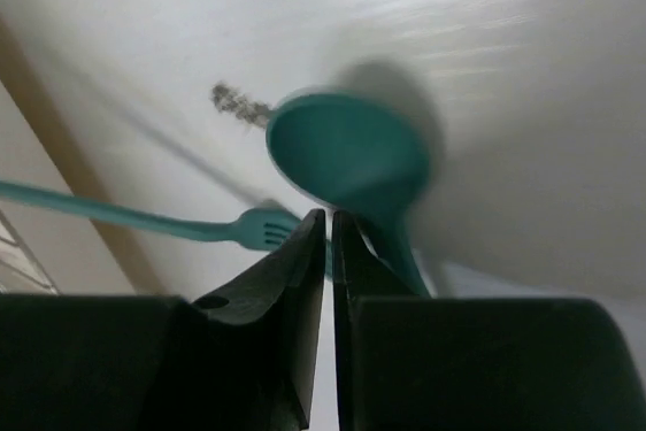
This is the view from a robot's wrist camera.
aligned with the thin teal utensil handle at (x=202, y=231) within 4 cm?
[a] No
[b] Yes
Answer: [a]
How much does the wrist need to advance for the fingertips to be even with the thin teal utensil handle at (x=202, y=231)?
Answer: 1.7 cm
